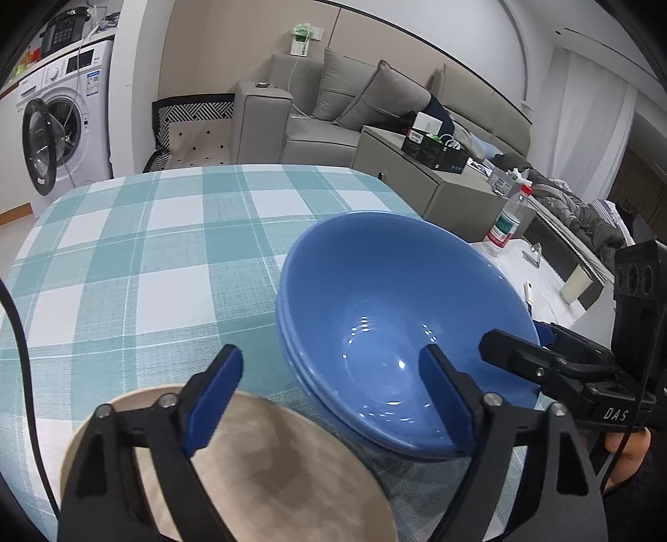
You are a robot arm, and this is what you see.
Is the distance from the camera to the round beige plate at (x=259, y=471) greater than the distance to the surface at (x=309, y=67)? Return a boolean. false
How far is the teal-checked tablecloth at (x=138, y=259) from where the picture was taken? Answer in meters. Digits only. 0.221
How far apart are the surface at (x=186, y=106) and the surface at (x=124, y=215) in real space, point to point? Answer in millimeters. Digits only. 1449
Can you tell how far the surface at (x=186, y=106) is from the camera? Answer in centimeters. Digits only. 113.4
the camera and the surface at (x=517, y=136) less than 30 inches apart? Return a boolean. false
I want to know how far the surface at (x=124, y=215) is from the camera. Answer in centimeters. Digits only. 25.9
